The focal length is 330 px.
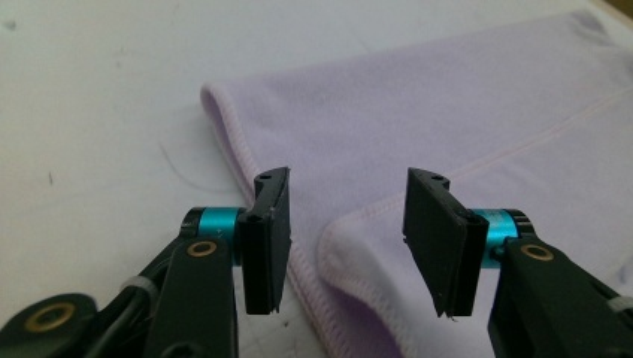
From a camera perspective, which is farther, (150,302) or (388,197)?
(388,197)

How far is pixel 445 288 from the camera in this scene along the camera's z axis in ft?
0.254

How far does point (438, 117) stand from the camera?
0.653 ft

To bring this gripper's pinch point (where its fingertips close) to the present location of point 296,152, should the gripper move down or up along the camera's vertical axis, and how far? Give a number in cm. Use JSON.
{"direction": "up", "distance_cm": 2.0}

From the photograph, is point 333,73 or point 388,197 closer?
point 388,197

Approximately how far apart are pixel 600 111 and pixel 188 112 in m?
0.292

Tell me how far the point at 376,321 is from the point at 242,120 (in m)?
0.109

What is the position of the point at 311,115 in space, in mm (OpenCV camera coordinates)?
(-3, -35, 177)

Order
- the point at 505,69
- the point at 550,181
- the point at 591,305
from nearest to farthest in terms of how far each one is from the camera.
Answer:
1. the point at 591,305
2. the point at 550,181
3. the point at 505,69

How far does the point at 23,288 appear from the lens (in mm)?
107

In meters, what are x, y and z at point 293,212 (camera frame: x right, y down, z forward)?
(-0.010, 0.014, 0.135)

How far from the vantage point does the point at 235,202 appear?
140 mm

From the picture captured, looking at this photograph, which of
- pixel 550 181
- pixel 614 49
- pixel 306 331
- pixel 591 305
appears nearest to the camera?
pixel 591 305

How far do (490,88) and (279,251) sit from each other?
213 mm

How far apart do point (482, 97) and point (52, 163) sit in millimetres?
243

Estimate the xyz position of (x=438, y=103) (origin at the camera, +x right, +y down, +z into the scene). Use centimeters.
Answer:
(7.7, -4.8, 20.6)

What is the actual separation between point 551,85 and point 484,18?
0.282ft

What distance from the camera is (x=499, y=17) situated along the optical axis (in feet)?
0.962

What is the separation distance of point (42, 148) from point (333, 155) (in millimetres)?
127

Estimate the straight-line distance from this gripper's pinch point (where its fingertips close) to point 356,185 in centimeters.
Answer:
4.6

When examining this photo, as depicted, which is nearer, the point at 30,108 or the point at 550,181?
the point at 30,108

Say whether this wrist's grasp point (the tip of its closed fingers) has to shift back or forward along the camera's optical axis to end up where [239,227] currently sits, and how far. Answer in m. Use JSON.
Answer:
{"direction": "back", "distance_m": 0.041}

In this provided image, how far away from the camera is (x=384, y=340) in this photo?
100 millimetres

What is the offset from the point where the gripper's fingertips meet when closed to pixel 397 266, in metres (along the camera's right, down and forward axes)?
(0.020, 0.025, 0.007)

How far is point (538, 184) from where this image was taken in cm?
18.6

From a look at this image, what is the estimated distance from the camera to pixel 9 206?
0.120m

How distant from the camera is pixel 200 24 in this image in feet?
0.651
